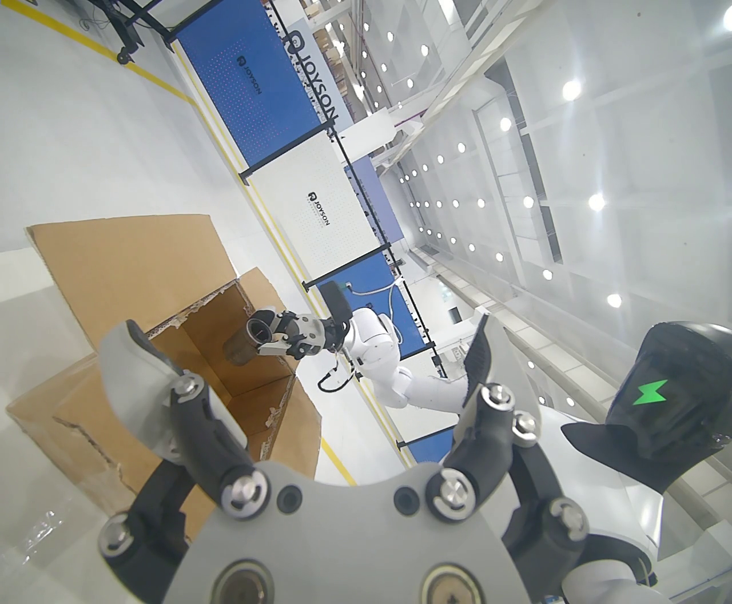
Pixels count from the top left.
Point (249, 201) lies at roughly 294 cm from the camera.
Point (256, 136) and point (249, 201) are 69 cm apart.
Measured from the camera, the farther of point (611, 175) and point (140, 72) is point (611, 175).
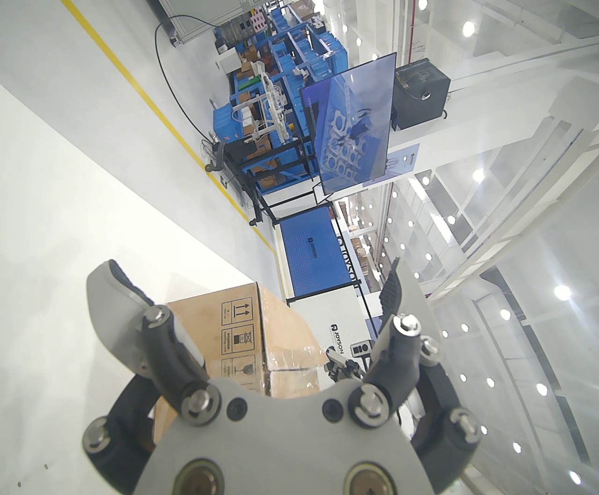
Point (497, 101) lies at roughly 290 cm from the camera.
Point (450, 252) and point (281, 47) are 540 cm apart.
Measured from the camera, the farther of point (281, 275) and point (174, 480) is point (281, 275).
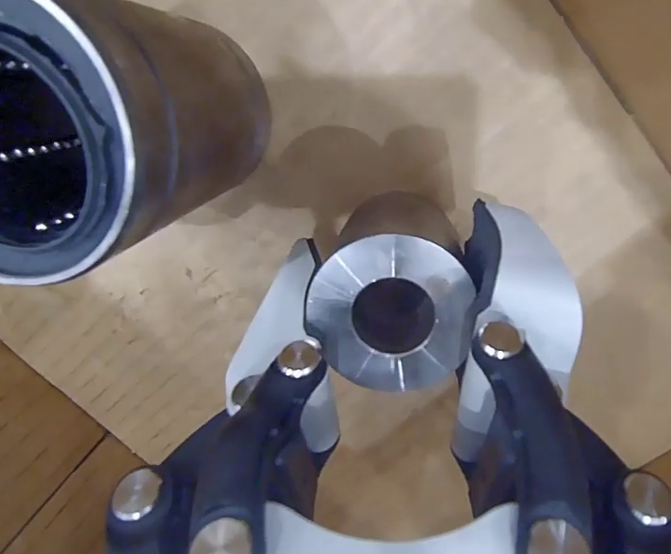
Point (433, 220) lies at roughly 11 cm from the camera.
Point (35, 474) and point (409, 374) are 14 cm apart.
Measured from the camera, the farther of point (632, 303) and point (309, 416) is point (632, 303).
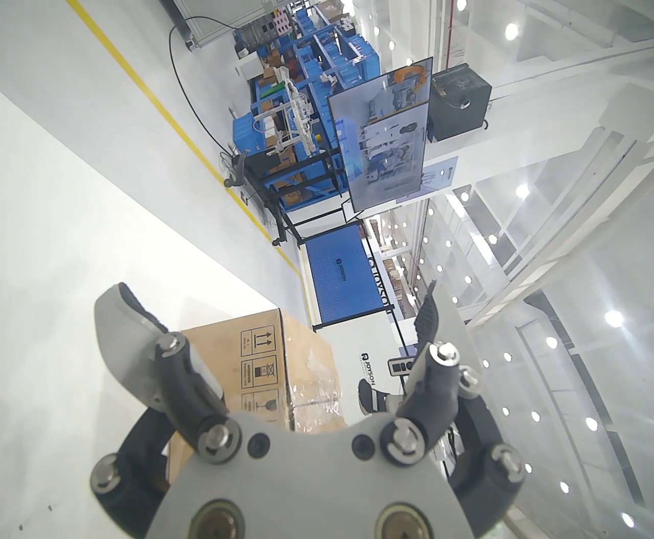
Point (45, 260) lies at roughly 22 cm from the camera.
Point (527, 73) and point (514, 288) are 350 cm apart.
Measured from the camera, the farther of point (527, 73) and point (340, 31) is point (340, 31).
